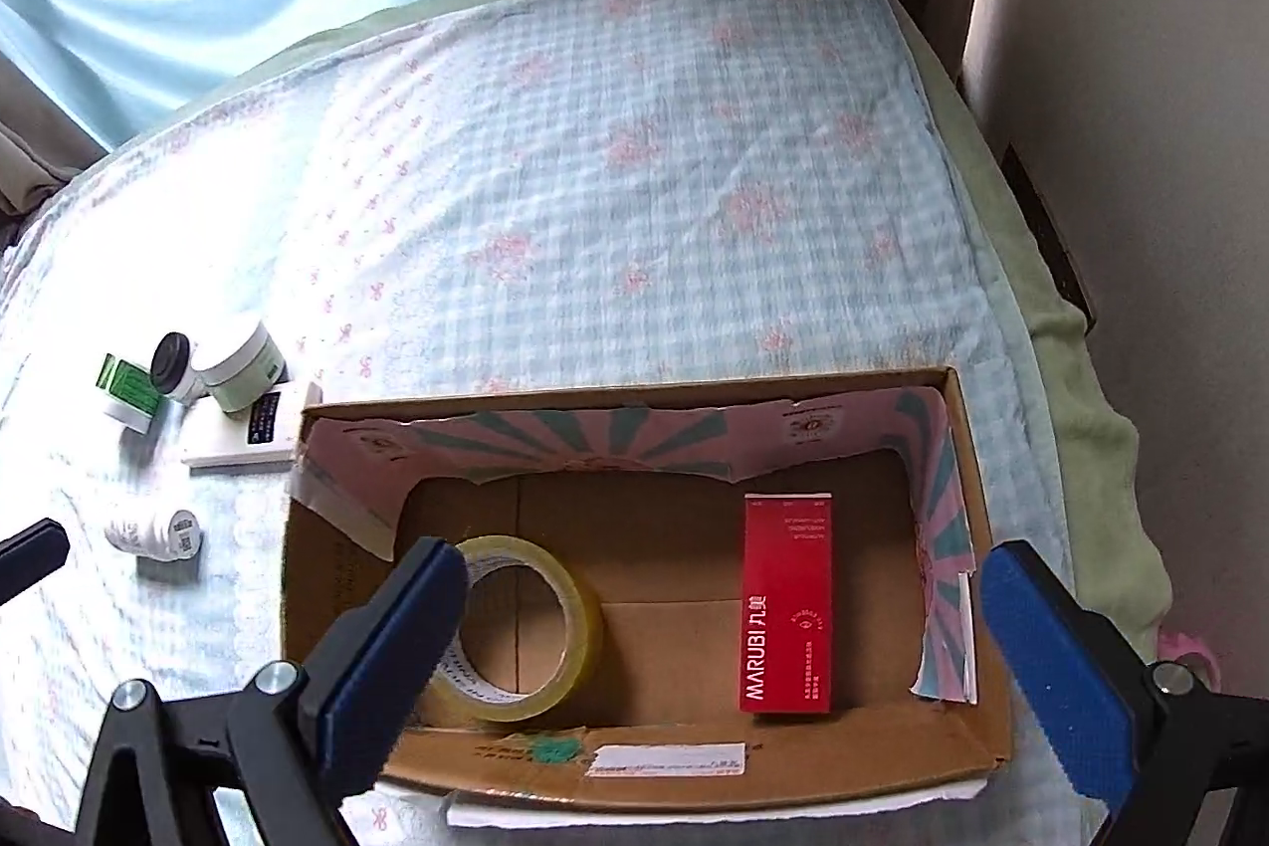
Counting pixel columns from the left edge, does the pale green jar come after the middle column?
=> no
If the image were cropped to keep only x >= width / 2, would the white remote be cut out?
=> yes
